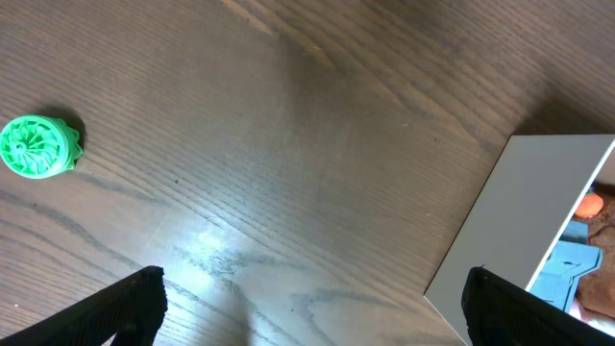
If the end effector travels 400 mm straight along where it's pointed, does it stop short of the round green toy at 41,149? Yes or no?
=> No.
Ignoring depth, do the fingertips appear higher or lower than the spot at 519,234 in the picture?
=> In the picture, the fingertips appear lower than the spot at 519,234.
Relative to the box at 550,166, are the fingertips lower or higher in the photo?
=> In the photo, the fingertips appear lower than the box at 550,166.
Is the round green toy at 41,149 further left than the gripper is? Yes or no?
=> Yes.
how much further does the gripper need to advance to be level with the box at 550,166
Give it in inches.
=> 6.1 in or so.
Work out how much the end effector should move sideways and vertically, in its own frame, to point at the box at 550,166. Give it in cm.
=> The alignment correction needed for the box at 550,166 in the gripper's frame is 19.3 cm right and 3.2 cm down.
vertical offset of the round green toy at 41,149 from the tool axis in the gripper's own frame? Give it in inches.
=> The gripper's vertical error to the round green toy at 41,149, expressed in its own frame, is 0.8 in down.
